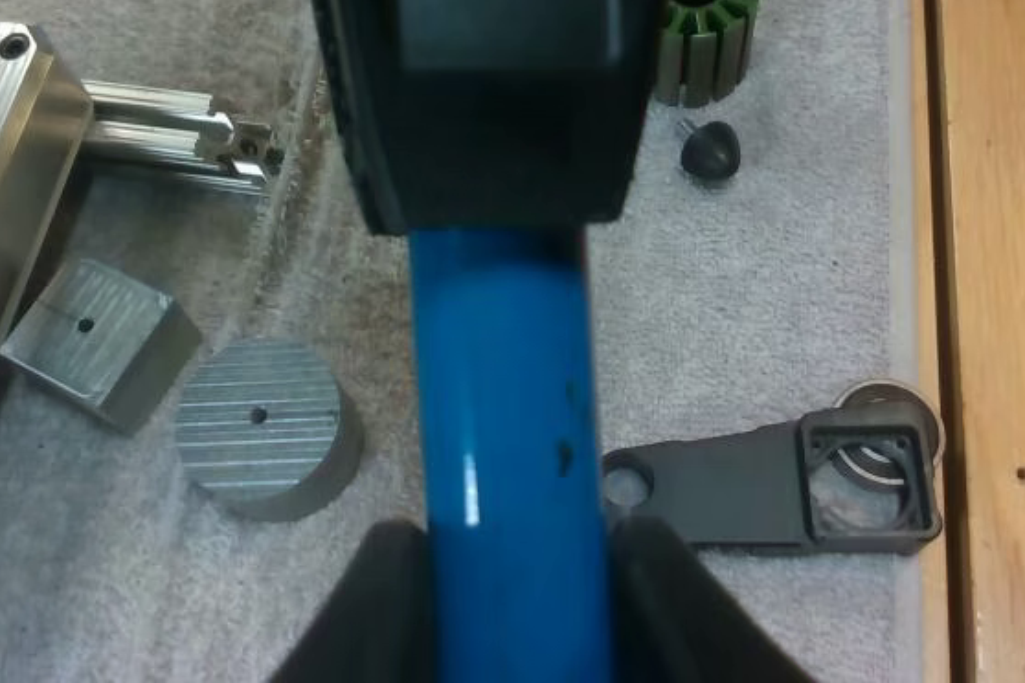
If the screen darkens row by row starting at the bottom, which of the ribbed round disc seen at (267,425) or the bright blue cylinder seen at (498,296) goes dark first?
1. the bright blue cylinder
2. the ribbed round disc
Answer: 2. the ribbed round disc
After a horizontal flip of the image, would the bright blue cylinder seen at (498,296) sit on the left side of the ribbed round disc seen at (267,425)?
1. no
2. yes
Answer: 2. yes
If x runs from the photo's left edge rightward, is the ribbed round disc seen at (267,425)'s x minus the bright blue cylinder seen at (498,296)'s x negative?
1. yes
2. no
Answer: 1. yes
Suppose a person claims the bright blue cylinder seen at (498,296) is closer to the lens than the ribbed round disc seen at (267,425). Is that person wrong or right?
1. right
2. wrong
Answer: 1. right
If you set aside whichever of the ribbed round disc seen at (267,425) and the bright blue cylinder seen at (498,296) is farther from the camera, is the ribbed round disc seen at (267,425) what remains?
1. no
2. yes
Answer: 1. no
